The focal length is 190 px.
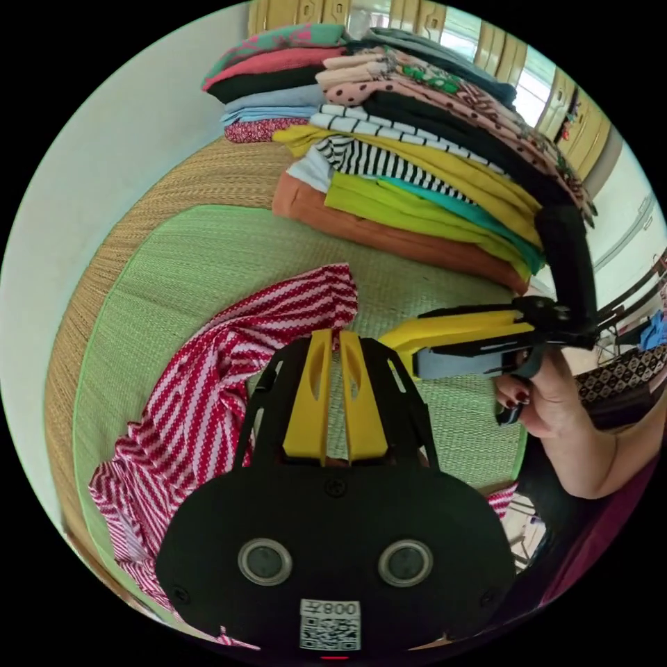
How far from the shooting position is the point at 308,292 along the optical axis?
0.256 m

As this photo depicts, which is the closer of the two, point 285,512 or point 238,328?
point 285,512

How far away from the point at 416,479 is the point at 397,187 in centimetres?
34.6

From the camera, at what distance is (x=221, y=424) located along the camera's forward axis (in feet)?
0.639

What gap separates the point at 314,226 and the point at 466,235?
26.5 cm

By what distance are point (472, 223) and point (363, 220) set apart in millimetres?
190

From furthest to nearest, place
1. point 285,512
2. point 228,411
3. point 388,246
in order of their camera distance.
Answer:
point 388,246 → point 228,411 → point 285,512

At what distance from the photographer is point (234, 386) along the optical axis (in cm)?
21.5

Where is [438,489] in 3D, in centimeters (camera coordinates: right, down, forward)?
(3.0, 4.5, 4.4)

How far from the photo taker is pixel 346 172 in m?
0.239

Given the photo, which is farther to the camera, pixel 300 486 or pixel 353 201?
pixel 353 201

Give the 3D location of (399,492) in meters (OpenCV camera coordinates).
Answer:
(0.018, 0.044, 0.044)

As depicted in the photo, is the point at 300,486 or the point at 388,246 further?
the point at 388,246

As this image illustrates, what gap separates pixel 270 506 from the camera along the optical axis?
41 millimetres

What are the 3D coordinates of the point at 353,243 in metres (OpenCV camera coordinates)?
(0.029, -0.166, 0.309)

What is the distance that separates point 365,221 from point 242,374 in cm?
28.6

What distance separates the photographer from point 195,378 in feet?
0.676

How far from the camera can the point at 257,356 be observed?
0.734ft

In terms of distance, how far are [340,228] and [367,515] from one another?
1.108 feet

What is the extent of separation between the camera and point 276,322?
23.7 centimetres

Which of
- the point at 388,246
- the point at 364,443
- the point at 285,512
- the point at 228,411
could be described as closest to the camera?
the point at 285,512

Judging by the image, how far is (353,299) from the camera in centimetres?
25.6

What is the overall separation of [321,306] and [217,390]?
0.171 metres
